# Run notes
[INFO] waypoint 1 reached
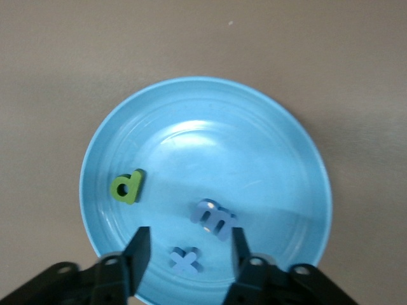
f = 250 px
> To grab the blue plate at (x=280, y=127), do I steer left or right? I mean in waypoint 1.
Right.
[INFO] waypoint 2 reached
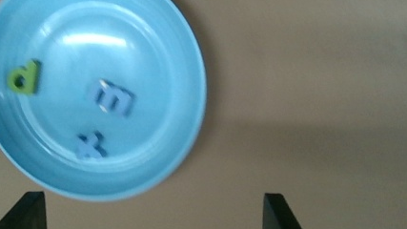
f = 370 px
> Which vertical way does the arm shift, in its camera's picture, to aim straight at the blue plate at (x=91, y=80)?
Up.
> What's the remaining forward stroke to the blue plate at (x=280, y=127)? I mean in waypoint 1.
21 millimetres.
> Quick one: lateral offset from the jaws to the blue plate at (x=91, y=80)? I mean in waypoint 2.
66 millimetres left.
